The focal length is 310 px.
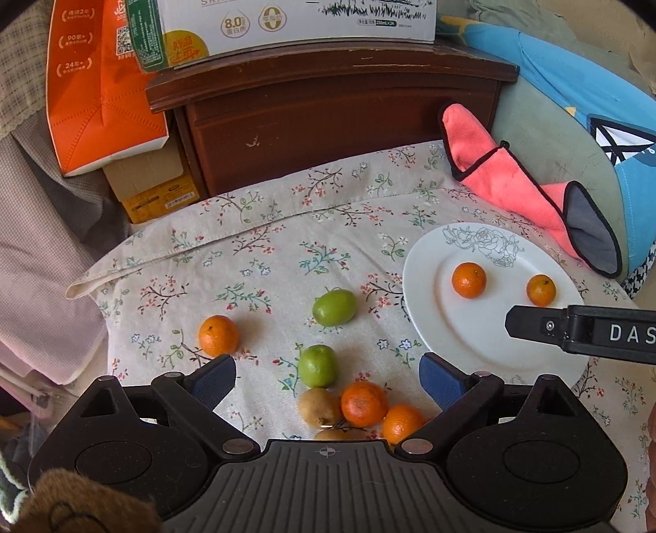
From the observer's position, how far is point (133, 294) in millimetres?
279

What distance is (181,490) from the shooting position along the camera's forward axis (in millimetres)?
44

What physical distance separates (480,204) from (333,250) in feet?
0.744

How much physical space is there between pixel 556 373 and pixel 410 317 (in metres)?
0.145

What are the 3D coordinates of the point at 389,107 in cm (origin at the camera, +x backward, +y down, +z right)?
(-33.6, -22.3, 7.6)

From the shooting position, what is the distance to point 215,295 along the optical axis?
0.913ft

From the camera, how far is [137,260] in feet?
0.969

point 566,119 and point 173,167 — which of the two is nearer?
point 566,119

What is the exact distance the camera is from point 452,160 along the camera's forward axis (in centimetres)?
38.6

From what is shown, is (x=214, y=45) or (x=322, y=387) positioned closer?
(x=322, y=387)

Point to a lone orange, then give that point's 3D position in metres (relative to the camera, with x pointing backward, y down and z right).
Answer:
[218,335], at (-0.225, 0.040, -0.085)

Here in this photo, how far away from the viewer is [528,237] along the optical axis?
1.098 ft

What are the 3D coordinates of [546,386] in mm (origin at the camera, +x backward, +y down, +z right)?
(-74, 32, 68)

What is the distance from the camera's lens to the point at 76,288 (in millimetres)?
275

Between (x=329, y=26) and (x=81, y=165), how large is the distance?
1.217 ft

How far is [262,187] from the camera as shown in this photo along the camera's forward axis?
0.327m

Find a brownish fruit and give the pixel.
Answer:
(319, 407)

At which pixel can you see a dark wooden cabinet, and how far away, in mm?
[328, 119], 323 mm

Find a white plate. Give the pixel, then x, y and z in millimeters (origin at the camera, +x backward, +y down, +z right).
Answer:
(492, 349), at (-229, 56, 139)

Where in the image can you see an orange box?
[94, 82]

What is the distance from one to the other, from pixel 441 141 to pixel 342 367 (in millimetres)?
357
